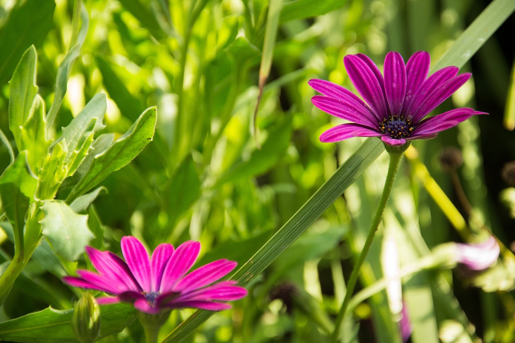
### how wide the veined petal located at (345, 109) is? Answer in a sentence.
The veined petal located at (345, 109) measures 0.6cm across.

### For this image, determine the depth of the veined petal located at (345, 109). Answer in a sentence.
The z-distance from the camera to the veined petal located at (345, 109) is 23.3cm.

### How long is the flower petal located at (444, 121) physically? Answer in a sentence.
The length of the flower petal located at (444, 121) is about 2.3cm.

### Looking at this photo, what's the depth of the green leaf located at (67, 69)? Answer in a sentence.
The image puts the green leaf located at (67, 69) at a depth of 24.7cm.

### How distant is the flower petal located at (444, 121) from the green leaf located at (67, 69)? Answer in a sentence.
Taking depth into account, the green leaf located at (67, 69) and the flower petal located at (444, 121) are 13.0cm apart.

